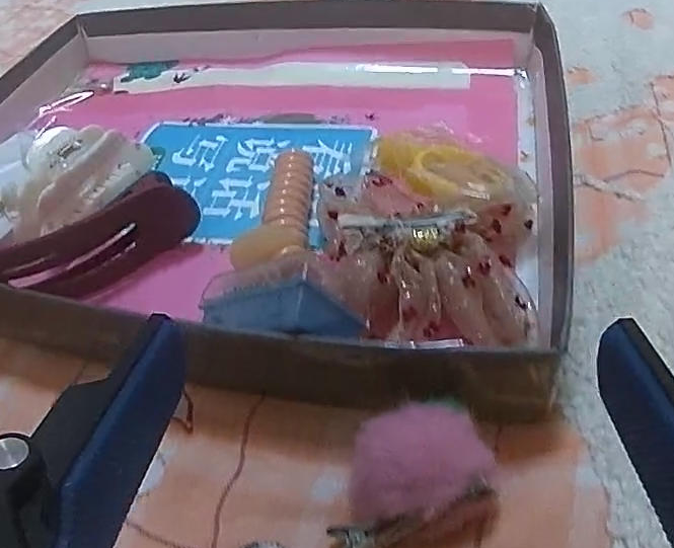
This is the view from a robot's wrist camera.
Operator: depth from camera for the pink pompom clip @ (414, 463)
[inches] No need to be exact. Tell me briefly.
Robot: The camera is 6 inches from the pink pompom clip @ (414, 463).
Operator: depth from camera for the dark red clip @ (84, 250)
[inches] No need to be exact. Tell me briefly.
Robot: The camera is 9 inches from the dark red clip @ (84, 250).
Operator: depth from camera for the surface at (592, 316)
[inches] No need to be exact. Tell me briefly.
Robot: The camera is 8 inches from the surface at (592, 316).
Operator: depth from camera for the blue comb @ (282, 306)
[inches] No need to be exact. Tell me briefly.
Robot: The camera is 7 inches from the blue comb @ (282, 306).
